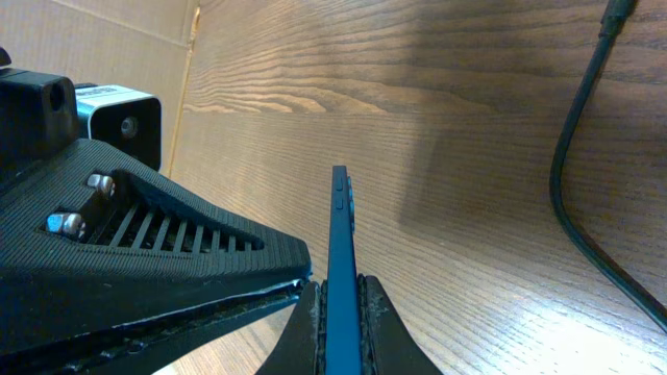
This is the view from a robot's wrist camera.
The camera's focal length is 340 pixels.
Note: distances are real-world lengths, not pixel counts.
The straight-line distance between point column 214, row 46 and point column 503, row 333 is 62 centimetres.
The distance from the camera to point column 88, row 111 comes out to 13 centimetres.
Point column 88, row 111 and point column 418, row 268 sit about 20 centimetres from each other.
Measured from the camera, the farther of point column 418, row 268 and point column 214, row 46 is point column 214, row 46.
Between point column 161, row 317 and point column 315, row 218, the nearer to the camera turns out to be point column 161, row 317.
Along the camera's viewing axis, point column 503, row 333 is 18 centimetres out.
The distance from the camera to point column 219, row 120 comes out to 54 centimetres.
